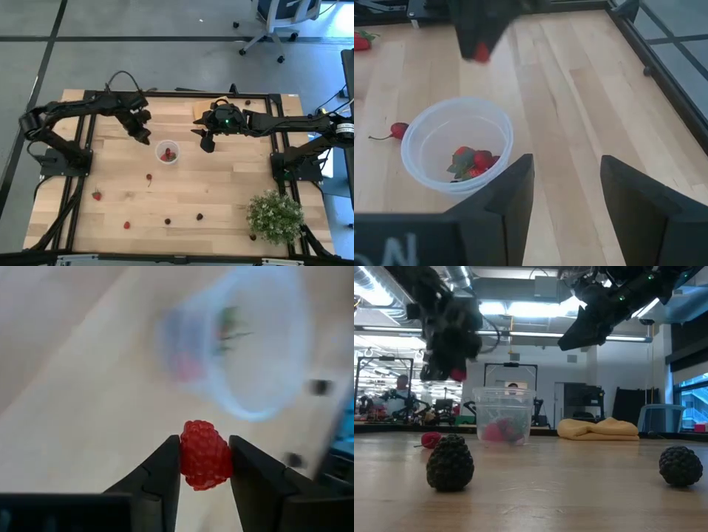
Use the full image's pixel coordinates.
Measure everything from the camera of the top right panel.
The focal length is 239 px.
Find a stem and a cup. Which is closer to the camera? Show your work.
Stem: pixel (383, 139), depth ≈ 32.7 cm
Cup: pixel (458, 144), depth ≈ 29.3 cm
Comparison: 29.3 < 32.7
Answer: cup
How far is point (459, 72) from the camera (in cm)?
41.4
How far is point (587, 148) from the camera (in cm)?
34.1
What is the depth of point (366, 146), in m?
0.319
